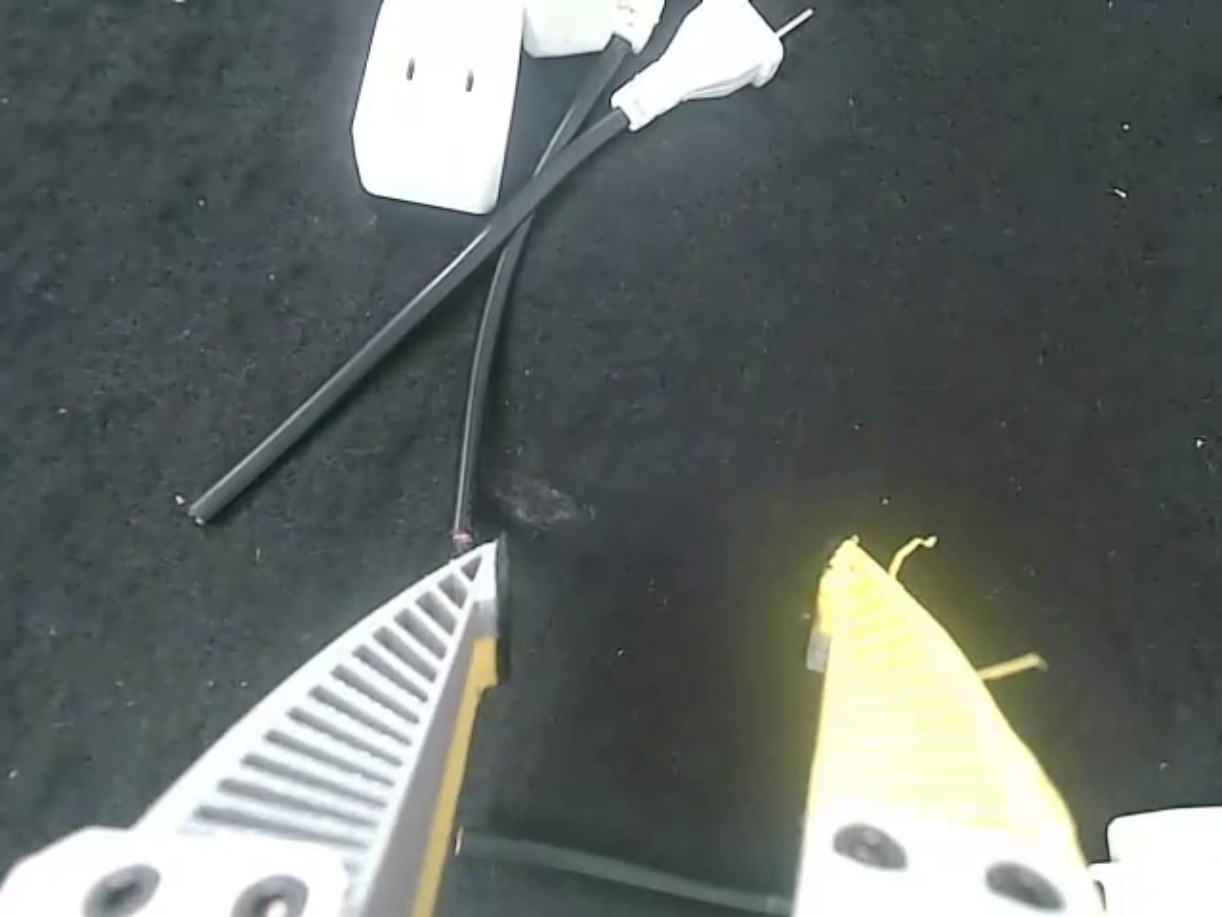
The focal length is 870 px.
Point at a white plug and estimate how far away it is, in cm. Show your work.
Position in the image: (440, 86)
Edges: (360, 84), (511, 109)
Size in the image = √((511 - 360)² + (109 - 84)²) = 153 px
Physical size ≈ 2.9 cm
Distance from the camera = focal length · physical size / size in the image = 870 · 2.9 / 153 = 16.5 cm
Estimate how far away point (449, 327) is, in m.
0.184
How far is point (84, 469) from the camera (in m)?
0.168
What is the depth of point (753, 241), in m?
0.201
